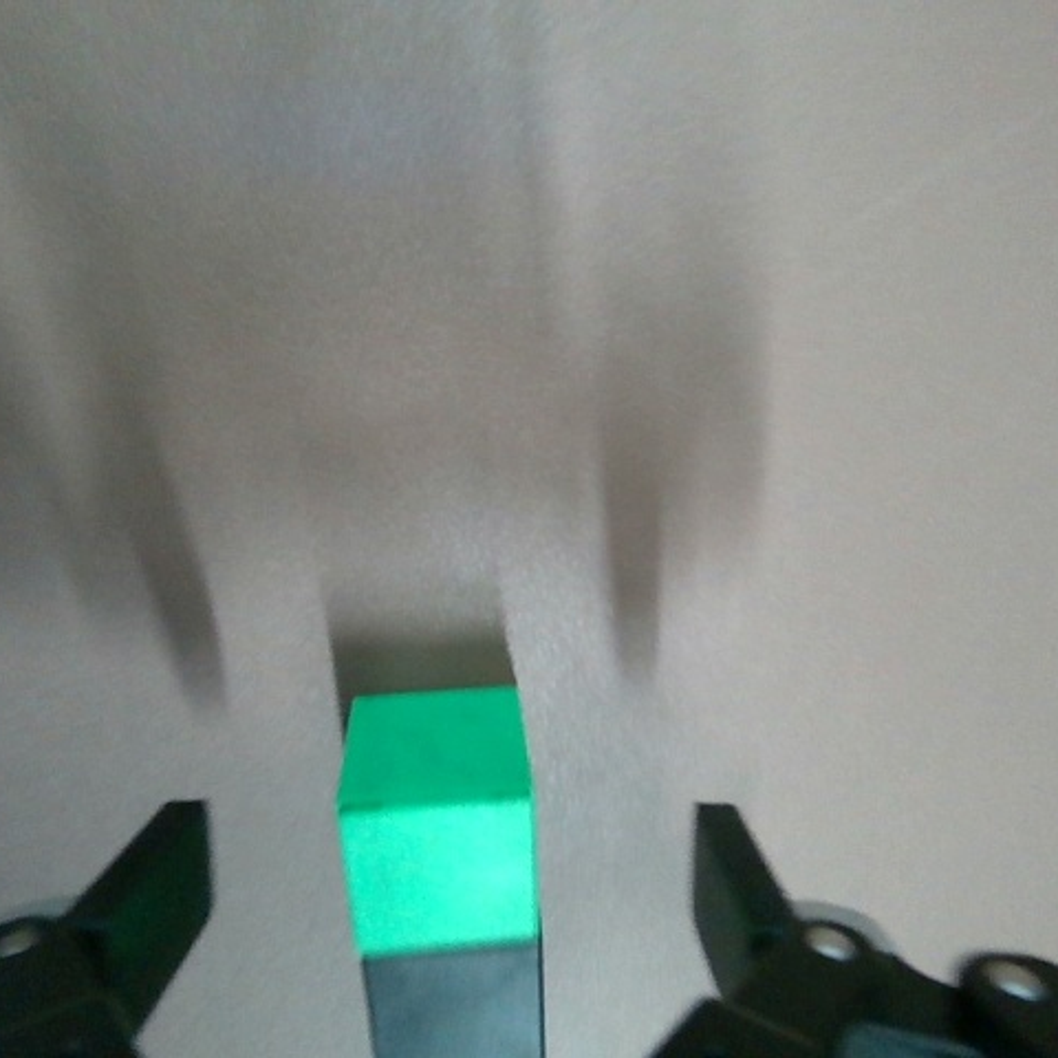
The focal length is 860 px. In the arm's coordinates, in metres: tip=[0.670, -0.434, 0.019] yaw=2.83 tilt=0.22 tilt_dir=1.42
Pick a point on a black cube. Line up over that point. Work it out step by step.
Black cube: at (450, 1001)
Spot straight below the gripper: (452, 861)
Error right in the picture: about -0.001 m
Error up in the picture: about -0.023 m
Picture right, in the arm's axes = (cos(yaw), sin(yaw)) = (cos(2.83), sin(2.83)) = (-0.952, 0.307)
Picture up, in the arm's axes = (-sin(yaw), cos(yaw)) = (-0.307, -0.952)
Move = error right * picture right + error up * picture up = -0.001 * (-0.952, 0.307) + (-0.023) * (-0.307, -0.952) = (0.008, 0.022) m
Goal = tip + move = (0.670, -0.434) + (0.008, 0.022) = (0.678, -0.412) m
Length of the move = sqrt(0.008^2 + 0.022^2) = 0.023 m
Lined up to begin with (within 0.02 m)? 0.023 >= 0.02, so no
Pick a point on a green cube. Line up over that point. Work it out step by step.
Green cube: at (433, 843)
Spot straight below the gripper: (452, 861)
Error right in the picture: about -0.002 m
Error up in the picture: about 0.017 m
Picture right, in the arm's axes = (cos(yaw), sin(yaw)) = (cos(2.83), sin(2.83)) = (-0.952, 0.307)
Picture up, in the arm's axes = (-sin(yaw), cos(yaw)) = (-0.307, -0.952)
Move = error right * picture right + error up * picture up = -0.002 * (-0.952, 0.307) + 0.017 * (-0.307, -0.952) = (-0.003, -0.017) m
Goal = tip + move = (0.670, -0.434) + (-0.003, -0.017) = (0.667, -0.451) m
Length of the move = sqrt((-0.003)^2 + (-0.017)^2) = 0.017 m
Lined up to begin with (within 0.02 m)? 0.017 < 0.02, so yes
